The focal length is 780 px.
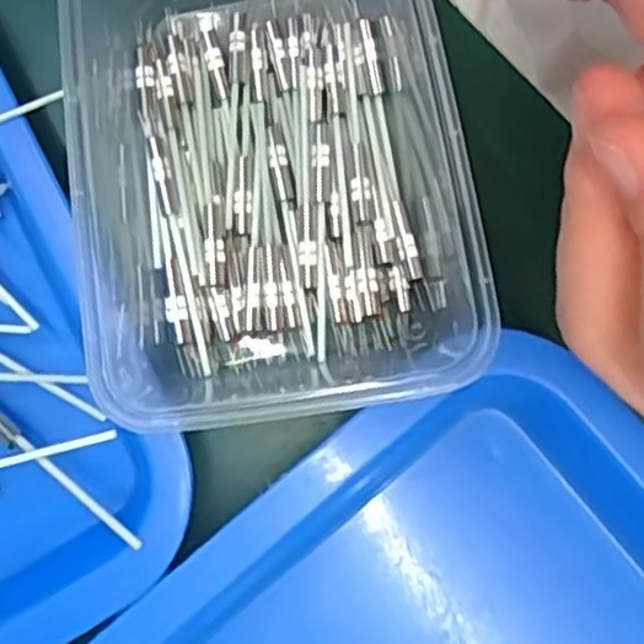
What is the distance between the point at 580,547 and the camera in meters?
0.28

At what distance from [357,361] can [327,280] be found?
0.093 ft

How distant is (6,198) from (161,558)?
13.5cm

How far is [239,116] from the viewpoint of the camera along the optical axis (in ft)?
0.92

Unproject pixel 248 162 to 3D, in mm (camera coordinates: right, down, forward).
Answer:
(-27, -59, 277)

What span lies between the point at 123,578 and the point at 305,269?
0.11 metres

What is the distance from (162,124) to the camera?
0.27 m

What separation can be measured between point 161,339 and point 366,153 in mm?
96

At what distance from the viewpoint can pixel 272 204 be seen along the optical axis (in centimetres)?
27.4

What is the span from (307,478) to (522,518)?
75 millimetres

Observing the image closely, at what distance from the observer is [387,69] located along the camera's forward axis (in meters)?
0.27

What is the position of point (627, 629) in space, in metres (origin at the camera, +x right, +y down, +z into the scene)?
(0.092, 0.089, 0.280)

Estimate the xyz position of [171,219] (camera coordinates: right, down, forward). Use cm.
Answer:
(-5.3, -3.7, 26.8)

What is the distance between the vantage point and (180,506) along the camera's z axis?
249 mm

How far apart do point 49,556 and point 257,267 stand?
11.7 cm

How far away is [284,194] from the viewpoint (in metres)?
0.28

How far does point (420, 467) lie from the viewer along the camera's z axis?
277 mm

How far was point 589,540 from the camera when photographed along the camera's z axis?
0.28 metres
